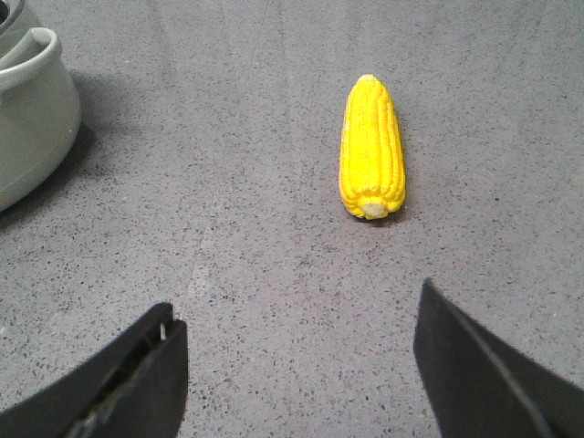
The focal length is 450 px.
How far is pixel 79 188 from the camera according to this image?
40.6 centimetres

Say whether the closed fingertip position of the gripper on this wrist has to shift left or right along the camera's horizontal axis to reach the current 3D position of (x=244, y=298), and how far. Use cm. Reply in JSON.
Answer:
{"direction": "left", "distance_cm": 3.5}

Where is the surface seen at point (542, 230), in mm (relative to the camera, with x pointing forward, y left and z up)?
(351, -196, -17)

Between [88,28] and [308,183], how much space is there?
429 mm

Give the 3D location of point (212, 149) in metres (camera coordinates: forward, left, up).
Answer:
(0.436, 0.075, 0.057)

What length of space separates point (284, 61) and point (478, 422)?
50.8 cm

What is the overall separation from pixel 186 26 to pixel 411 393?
0.534 m

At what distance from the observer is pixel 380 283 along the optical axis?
32.5cm

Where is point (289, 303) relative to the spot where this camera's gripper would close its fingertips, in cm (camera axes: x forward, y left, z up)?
(20.1, 0.3, -3.5)

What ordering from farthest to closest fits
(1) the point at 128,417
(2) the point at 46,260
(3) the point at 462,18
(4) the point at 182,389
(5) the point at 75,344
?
(3) the point at 462,18, (2) the point at 46,260, (5) the point at 75,344, (4) the point at 182,389, (1) the point at 128,417

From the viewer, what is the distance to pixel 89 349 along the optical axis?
30.2 cm

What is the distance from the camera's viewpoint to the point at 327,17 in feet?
2.001

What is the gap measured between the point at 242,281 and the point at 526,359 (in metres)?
0.263

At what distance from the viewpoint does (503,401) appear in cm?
7.2

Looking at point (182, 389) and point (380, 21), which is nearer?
point (182, 389)

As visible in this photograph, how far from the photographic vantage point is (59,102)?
387 mm

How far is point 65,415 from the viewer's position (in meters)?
0.068

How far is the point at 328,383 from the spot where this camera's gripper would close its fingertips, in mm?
180

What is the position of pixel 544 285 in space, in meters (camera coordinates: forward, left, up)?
(0.318, -0.179, -0.054)

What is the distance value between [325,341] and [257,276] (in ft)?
0.231

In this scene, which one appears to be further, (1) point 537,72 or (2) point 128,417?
(1) point 537,72

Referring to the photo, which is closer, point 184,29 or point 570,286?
point 570,286

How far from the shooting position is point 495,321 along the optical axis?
0.301 meters

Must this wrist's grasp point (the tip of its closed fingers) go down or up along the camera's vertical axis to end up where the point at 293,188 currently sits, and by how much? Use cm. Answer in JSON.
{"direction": "up", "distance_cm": 5.0}

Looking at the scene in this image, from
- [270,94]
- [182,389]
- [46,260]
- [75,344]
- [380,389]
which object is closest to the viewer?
[182,389]

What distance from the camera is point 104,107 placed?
0.492 metres

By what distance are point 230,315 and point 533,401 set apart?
262 mm
